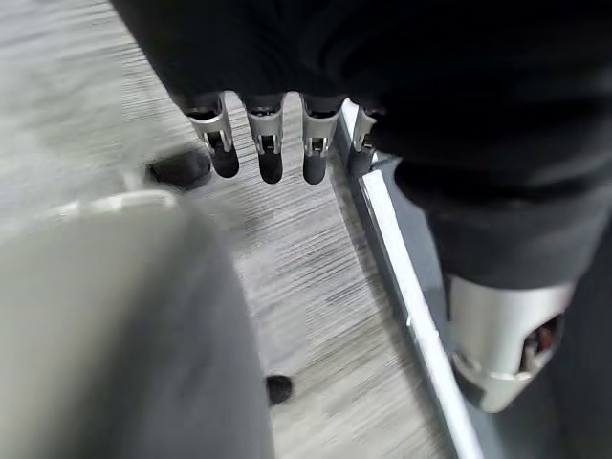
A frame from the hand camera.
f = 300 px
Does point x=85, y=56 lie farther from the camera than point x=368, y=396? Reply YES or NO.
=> NO.
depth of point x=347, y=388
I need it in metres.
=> 0.704 m.
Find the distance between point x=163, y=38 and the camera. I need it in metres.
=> 0.073 m.
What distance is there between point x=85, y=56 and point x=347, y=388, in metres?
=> 0.830 m.
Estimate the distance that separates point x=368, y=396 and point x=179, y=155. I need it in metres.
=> 0.674 m.
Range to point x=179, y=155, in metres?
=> 0.560 m.
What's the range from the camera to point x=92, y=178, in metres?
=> 0.519 m.
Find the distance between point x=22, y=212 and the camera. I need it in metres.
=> 0.487 m.
